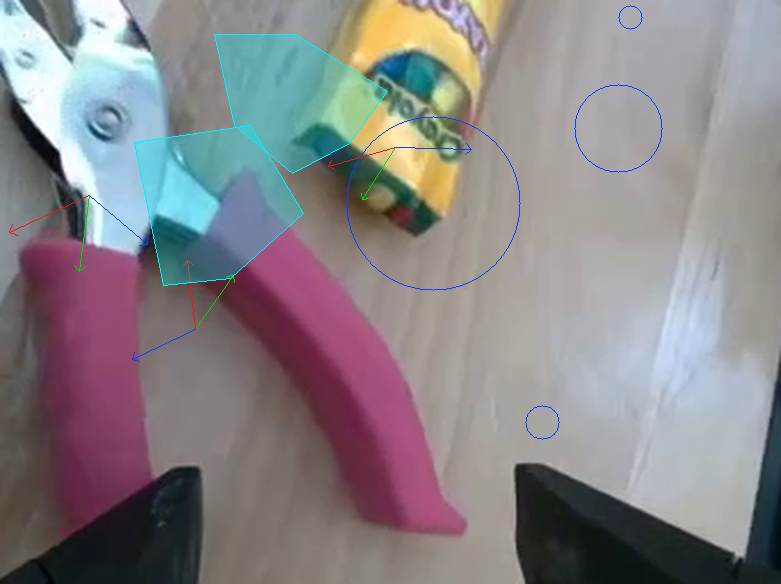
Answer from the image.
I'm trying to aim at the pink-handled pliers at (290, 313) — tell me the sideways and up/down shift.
left 0.009m, up 0.024m
